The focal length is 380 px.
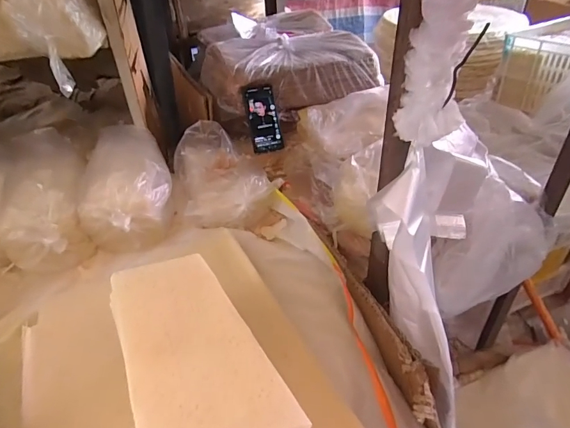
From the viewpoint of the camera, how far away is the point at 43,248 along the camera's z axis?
2.073ft

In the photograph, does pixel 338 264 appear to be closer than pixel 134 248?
Yes

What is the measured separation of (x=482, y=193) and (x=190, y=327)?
51.8 centimetres

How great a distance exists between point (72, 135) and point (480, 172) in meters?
0.985

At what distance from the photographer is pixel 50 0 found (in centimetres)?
62.0

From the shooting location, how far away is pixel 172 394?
1.101 feet

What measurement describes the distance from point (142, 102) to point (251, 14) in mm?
1004

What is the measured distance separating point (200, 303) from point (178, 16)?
1.322 m

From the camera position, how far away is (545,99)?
4.593 ft

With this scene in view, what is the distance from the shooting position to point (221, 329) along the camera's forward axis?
1.275 ft

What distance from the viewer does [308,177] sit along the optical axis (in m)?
0.797

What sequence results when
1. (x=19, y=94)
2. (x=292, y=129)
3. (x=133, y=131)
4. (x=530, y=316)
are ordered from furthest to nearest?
(x=19, y=94) → (x=530, y=316) → (x=292, y=129) → (x=133, y=131)

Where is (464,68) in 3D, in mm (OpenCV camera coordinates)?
(768, -622, 1668)

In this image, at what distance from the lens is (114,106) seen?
120.1 cm

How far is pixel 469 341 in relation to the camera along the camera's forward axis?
105.7 centimetres

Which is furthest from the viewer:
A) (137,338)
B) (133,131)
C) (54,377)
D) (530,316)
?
(530,316)

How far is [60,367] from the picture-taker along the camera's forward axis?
513 mm

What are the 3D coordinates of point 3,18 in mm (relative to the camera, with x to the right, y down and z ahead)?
(-493, -341, 644)

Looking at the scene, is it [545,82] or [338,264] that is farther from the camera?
[545,82]

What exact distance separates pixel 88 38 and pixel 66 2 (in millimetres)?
70

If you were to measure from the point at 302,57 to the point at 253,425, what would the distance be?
0.912m

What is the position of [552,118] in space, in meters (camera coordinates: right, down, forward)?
(0.944, -0.336, 1.391)

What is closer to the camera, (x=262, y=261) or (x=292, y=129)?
(x=262, y=261)
